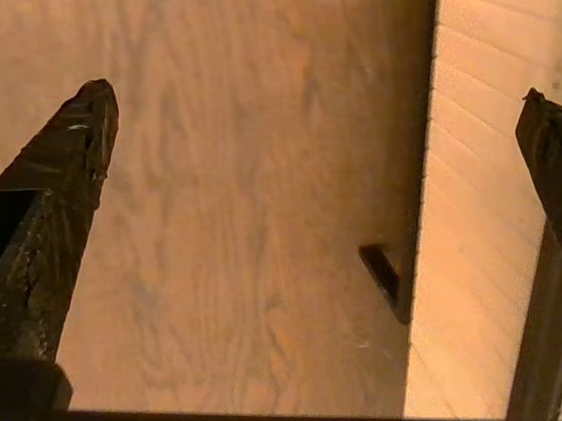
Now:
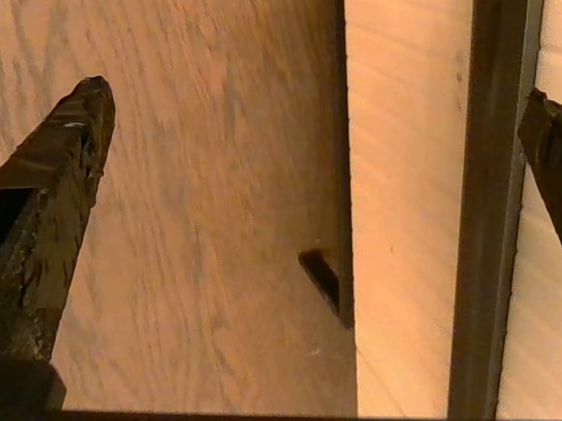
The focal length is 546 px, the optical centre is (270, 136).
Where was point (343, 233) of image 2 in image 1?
[410, 230]
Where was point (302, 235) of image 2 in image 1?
[365, 228]
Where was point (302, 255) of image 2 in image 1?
[362, 248]
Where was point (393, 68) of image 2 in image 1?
[484, 72]
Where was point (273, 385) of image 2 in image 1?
[319, 371]
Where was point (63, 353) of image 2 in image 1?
[127, 314]
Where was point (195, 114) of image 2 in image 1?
[275, 99]
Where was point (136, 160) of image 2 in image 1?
[214, 138]
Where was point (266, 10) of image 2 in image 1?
[354, 4]
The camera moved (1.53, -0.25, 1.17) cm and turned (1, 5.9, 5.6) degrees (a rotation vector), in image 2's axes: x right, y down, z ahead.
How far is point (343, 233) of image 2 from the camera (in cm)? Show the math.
Match in image 1: (410, 230)
Lens distortion: small
Corrected for the turn = (410, 230) rotated by (-1, -5.9, -5.6) degrees = (361, 227)
Parallax in x = 361 - 343 = 18 px
Pixels from centre = 361 - 270 = 91 px
Depth = (focal length · move right - pixels from centre · move ahead) / parallax = (546 · 1.53 - 91 · 1.17) / 18 = (835.38 - 106.47) / 18 = 728.91 / 18 = 40.5 cm
